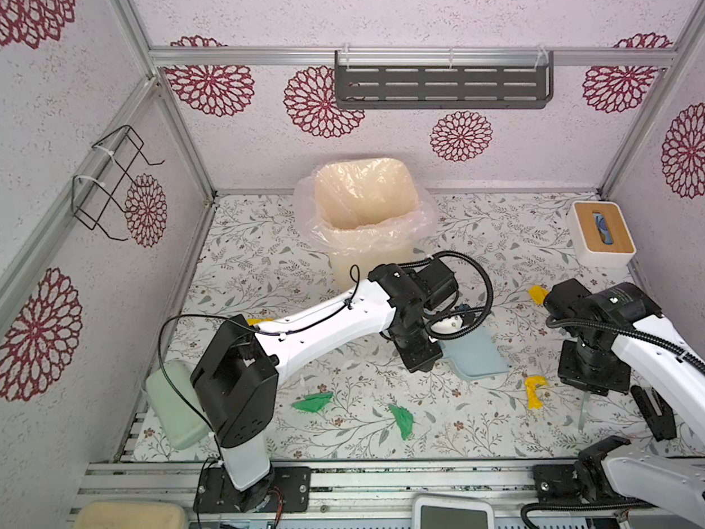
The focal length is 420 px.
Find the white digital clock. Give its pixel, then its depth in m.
(433, 513), 0.700 m
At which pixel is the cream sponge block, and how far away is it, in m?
(165, 516), 0.699 m
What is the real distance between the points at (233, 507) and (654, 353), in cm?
72.3
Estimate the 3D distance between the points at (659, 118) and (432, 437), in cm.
93.2
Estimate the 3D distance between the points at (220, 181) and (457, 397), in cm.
89.2
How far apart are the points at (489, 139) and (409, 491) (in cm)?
86.0
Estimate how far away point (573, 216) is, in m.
1.113
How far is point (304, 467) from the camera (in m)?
0.779
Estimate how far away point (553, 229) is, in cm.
115.6
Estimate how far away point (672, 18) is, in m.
0.904
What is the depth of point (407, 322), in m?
0.607
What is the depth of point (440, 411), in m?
0.850
